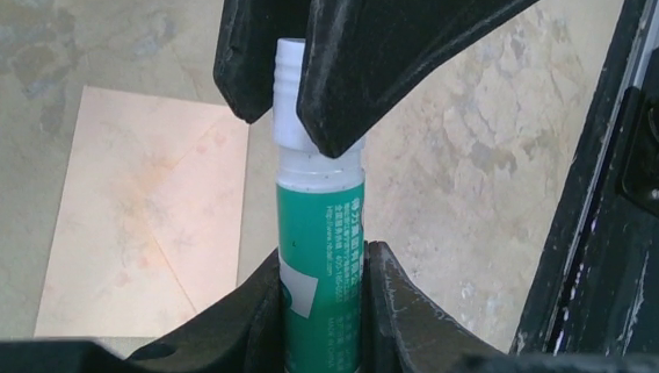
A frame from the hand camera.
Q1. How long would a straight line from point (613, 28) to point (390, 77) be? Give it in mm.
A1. 550

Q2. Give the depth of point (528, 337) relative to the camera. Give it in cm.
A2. 39.7

